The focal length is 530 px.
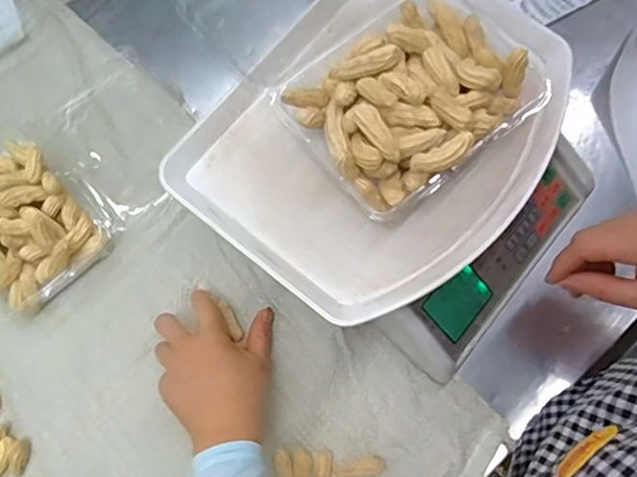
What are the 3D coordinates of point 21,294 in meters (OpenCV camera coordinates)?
(-0.275, 0.053, 0.494)

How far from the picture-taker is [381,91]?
388 millimetres

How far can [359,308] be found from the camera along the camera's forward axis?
0.38m

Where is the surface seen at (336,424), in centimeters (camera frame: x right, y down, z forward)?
(1.7, 17.0, 47.0)

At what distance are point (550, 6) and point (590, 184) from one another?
221mm

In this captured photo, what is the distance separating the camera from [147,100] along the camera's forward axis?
0.57 m

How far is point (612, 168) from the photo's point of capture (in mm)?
536

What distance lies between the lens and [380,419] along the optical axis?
0.47 meters

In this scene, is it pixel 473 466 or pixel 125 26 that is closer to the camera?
pixel 473 466

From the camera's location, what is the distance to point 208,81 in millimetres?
585

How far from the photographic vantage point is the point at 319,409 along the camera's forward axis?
0.47 m

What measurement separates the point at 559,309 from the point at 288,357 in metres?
0.26

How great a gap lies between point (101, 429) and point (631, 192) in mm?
553

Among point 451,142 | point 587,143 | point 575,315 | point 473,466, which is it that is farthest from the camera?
point 587,143

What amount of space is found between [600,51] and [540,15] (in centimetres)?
7.4

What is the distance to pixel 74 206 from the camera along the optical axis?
51.0cm

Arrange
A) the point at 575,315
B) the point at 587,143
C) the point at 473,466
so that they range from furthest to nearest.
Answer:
the point at 587,143
the point at 575,315
the point at 473,466

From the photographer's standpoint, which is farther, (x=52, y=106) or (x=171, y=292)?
(x=52, y=106)

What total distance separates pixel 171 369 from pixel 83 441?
0.390ft

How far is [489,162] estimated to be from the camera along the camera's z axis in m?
0.43

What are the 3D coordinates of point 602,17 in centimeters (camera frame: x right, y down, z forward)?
(29.5, -22.6, 57.8)

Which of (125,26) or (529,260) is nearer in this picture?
(529,260)

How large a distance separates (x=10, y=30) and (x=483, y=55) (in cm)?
49.3
